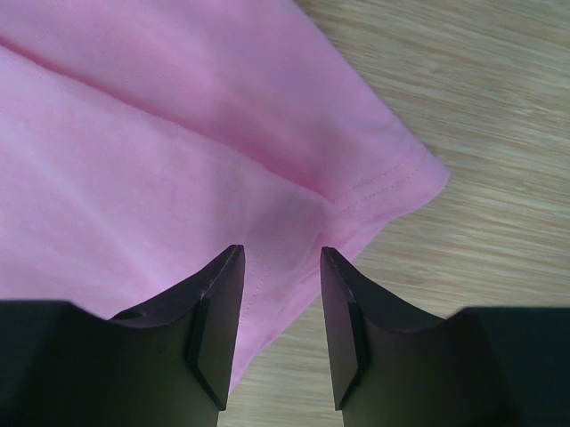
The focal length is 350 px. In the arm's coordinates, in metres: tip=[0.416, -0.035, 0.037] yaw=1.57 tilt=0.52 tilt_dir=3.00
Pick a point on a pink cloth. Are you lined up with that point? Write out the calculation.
Pink cloth: pixel (175, 131)
Where the gripper would land: (278, 242)
Offset right in the picture ≈ -0.042 m
Offset up in the picture ≈ 0.051 m
Picture right, in the arm's axes = (cos(yaw), sin(yaw)) = (cos(1.57), sin(1.57)) = (0.001, 1.000)
Picture up, in the arm's axes = (-sin(yaw), cos(yaw)) = (-1.000, 0.001)
Move = offset right * picture right + offset up * picture up = -0.042 * (0.001, 1.000) + 0.051 * (-1.000, 0.001) = (-0.051, -0.042) m
Target = tip + move = (0.416, -0.035) + (-0.051, -0.042) = (0.365, -0.077) m
Distance to move = sqrt((-0.051)^2 + (-0.042)^2) = 0.066 m
Lined up (within 0.02 m)? 0.066 >= 0.02, so no
